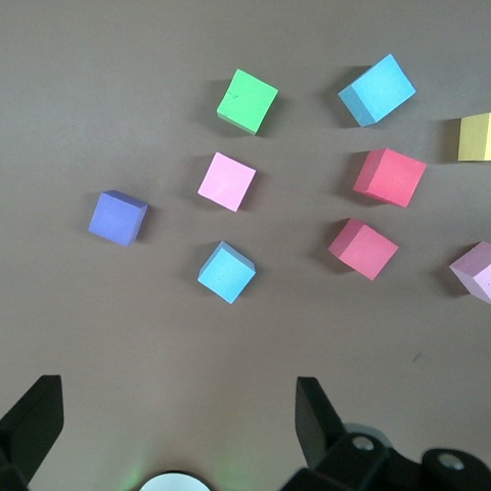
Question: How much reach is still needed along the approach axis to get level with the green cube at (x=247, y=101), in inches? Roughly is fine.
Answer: Approx. 15 in.

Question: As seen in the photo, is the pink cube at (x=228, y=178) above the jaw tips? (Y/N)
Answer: Y.

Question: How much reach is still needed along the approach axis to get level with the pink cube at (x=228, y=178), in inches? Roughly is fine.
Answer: Approx. 15 in.

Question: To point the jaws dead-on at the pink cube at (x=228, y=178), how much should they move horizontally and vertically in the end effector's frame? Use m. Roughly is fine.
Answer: The sideways and vertical offset from the gripper's axis to the pink cube at (x=228, y=178) is 0.04 m to the right and 0.13 m up.

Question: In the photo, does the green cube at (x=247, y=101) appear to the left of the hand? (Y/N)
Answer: N

